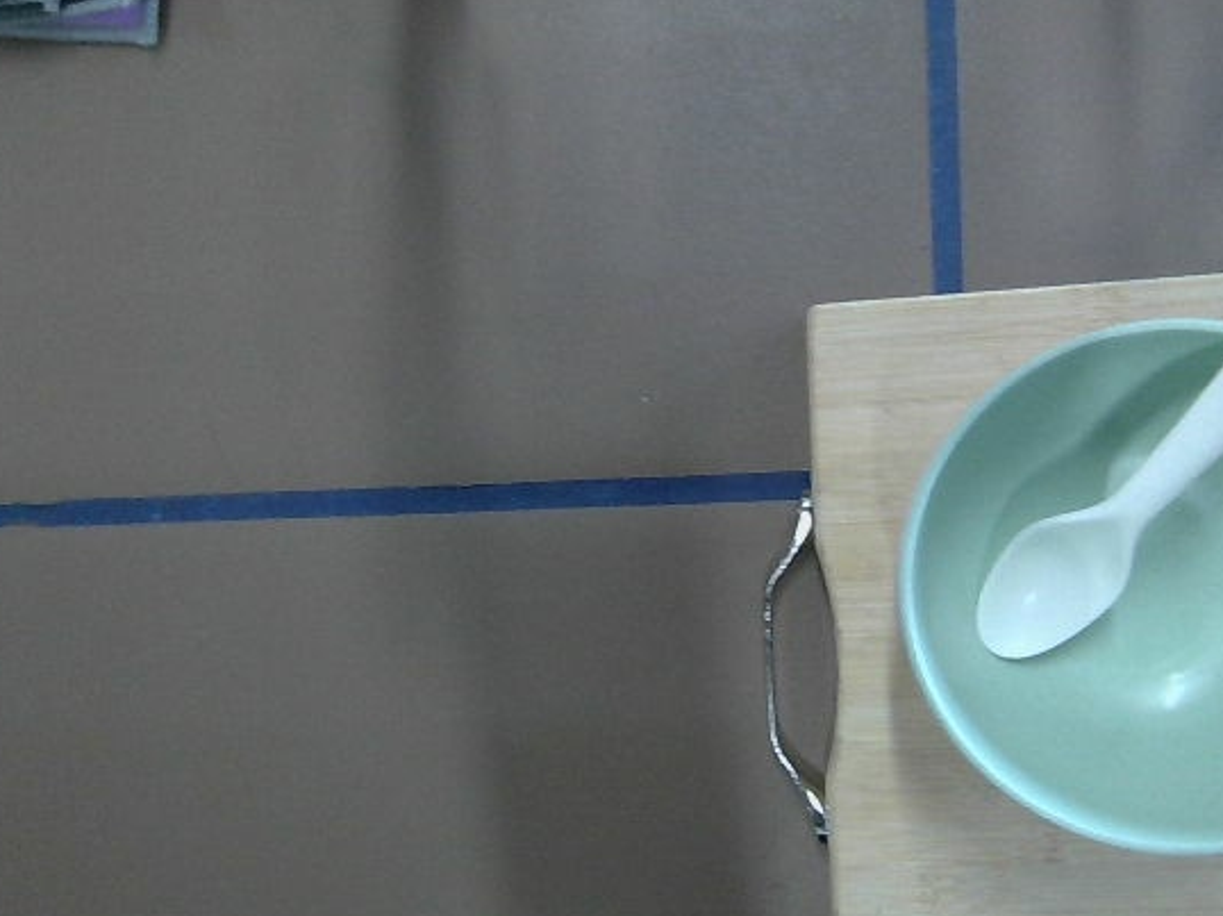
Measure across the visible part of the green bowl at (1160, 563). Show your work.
Real span ≈ 13.4 cm
Edges: (1160, 321), (1160, 851)
Span in pixels = 851 - 321 = 530 px
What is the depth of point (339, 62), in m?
0.383
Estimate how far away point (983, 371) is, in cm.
34.1
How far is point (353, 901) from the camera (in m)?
0.381
